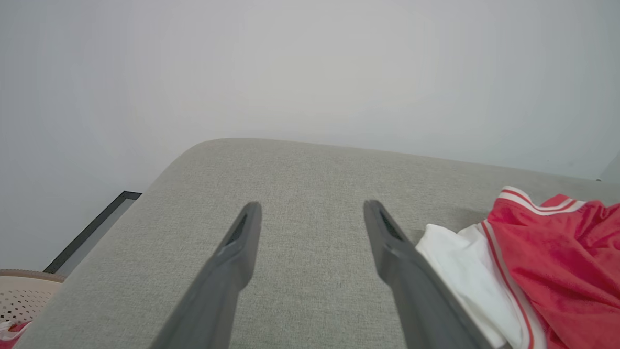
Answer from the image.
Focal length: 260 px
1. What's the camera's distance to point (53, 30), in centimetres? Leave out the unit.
47.4
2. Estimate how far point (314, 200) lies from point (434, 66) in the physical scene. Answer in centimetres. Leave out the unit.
39.1
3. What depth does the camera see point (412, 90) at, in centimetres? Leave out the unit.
52.8
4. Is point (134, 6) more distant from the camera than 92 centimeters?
no
